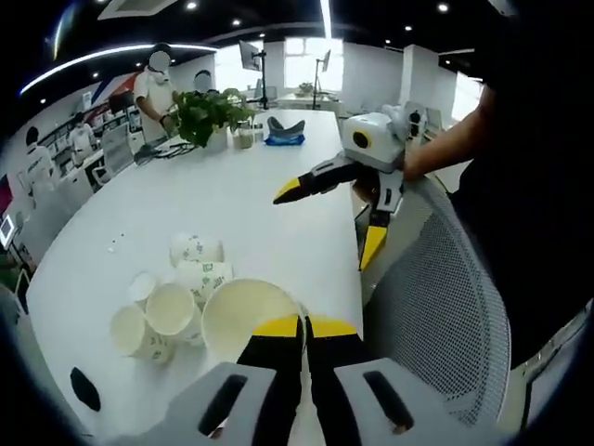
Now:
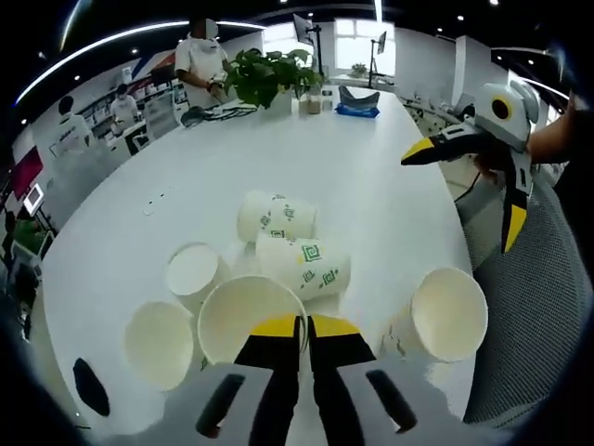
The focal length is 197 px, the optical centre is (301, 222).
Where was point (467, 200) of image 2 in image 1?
[363, 217]
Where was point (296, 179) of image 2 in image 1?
[218, 217]
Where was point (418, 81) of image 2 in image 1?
[364, 93]
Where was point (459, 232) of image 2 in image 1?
[354, 248]
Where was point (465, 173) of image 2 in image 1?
hidden
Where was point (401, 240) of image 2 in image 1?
[291, 259]
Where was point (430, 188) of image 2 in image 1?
[332, 209]
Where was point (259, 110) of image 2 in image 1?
[199, 147]
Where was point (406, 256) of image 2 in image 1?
[294, 271]
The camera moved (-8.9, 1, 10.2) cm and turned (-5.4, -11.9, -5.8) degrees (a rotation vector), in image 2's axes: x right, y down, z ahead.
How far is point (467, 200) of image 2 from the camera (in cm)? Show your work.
Same point in image 1: (363, 217)
Lens distortion: too large to triangulate
Depth ≈ 27.4 cm
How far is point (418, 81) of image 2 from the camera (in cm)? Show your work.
Same point in image 1: (364, 93)
Lens distortion: too large to triangulate
Depth ≈ 318.5 cm
